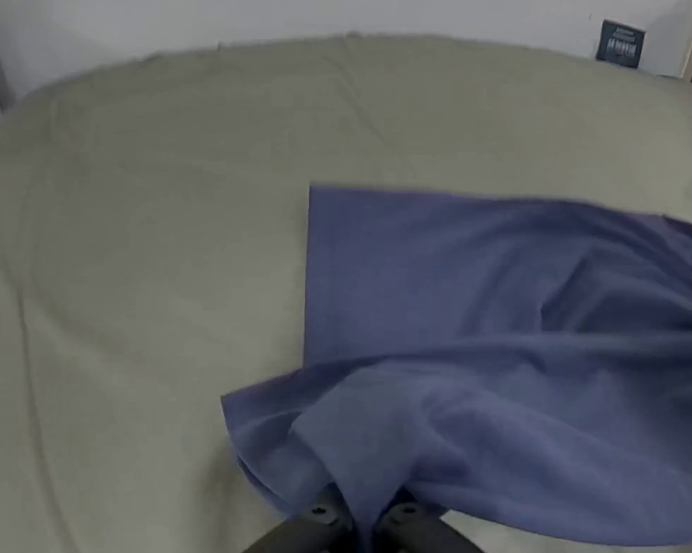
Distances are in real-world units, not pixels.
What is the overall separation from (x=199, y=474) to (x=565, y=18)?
1355 millimetres

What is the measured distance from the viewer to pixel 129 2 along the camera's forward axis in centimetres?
82.7

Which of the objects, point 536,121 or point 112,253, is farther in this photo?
point 536,121

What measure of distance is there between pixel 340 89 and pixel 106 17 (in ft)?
2.744

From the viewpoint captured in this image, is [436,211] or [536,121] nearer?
[436,211]

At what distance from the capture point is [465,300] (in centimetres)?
37.2

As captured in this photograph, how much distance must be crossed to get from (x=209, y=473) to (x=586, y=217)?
1.177ft

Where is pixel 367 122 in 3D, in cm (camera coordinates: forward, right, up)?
(47.2, 2.5, 19.0)

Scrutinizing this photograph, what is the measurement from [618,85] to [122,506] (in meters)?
1.069

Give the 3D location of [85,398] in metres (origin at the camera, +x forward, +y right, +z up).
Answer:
(0.219, -0.172, -0.076)

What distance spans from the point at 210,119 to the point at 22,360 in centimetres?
38.3

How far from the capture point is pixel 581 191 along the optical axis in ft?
1.224

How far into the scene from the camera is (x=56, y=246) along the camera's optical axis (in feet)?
1.064

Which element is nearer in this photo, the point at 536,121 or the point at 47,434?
the point at 47,434

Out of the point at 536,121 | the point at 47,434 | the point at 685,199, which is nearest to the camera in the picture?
the point at 47,434

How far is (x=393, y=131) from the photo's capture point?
454 millimetres

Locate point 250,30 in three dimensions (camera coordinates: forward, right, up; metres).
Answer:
(0.931, -0.255, 0.659)

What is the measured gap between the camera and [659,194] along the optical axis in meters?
0.384

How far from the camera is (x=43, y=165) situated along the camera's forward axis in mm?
455

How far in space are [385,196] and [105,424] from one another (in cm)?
27.8

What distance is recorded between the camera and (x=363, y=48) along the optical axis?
2.549 feet

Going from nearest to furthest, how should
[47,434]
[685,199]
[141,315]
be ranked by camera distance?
1. [47,434]
2. [141,315]
3. [685,199]

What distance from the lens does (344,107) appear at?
1.672ft
